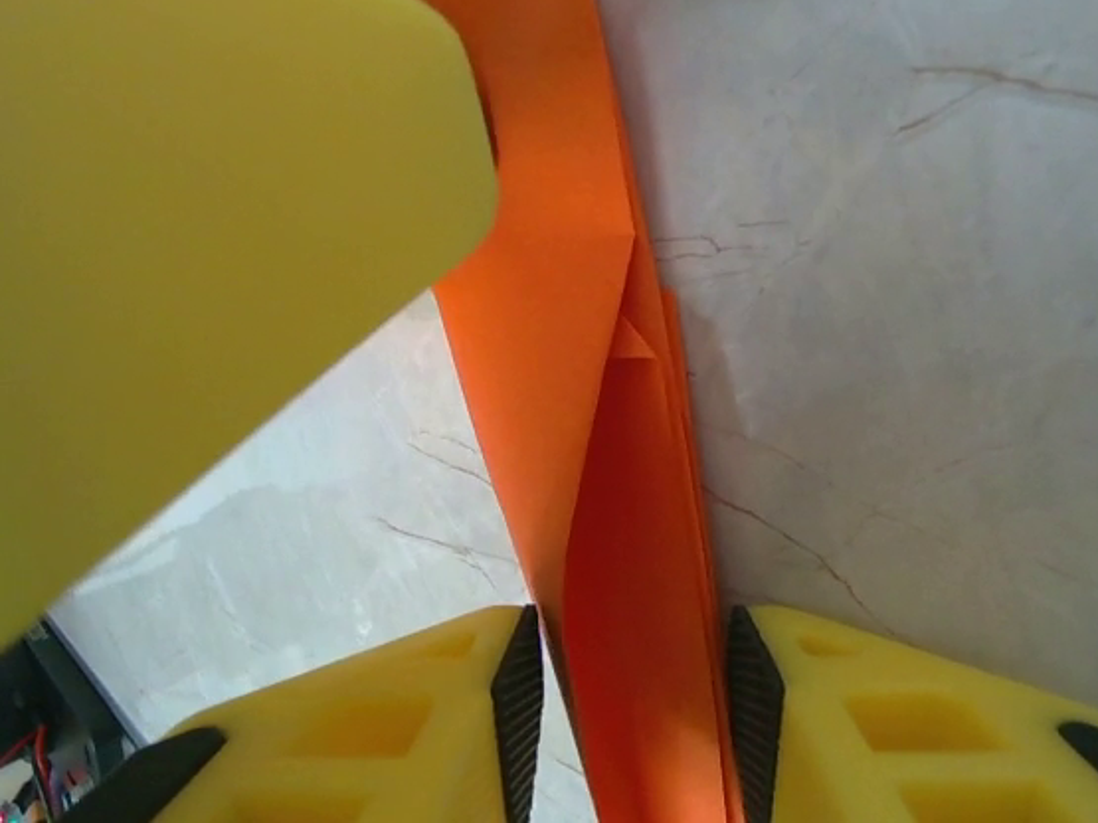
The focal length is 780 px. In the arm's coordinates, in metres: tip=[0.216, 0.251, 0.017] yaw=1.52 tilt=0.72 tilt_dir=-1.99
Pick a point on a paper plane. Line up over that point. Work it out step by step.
Paper plane: pixel (570, 299)
Where the gripper would land: (664, 624)
Offset right in the picture ≈ -0.013 m
Offset up in the picture ≈ 0.039 m
Picture right, in the arm's axes = (cos(yaw), sin(yaw)) = (cos(1.52), sin(1.52)) = (0.051, 0.999)
Picture up, in the arm's axes = (-sin(yaw), cos(yaw)) = (-0.999, 0.051)
Move = offset right × picture right + offset up × picture up = -0.013 × (0.051, 0.999) + 0.039 × (-0.999, 0.051) = (-0.040, -0.011) m
New position = tip + move = (0.216, 0.251) + (-0.040, -0.011) = (0.176, 0.240) m
Length of the move = √((-0.040)² + (-0.011)²) = 0.041 m
Lined up already (within 0.02 m)? 0.041 ≥ 0.02, so no
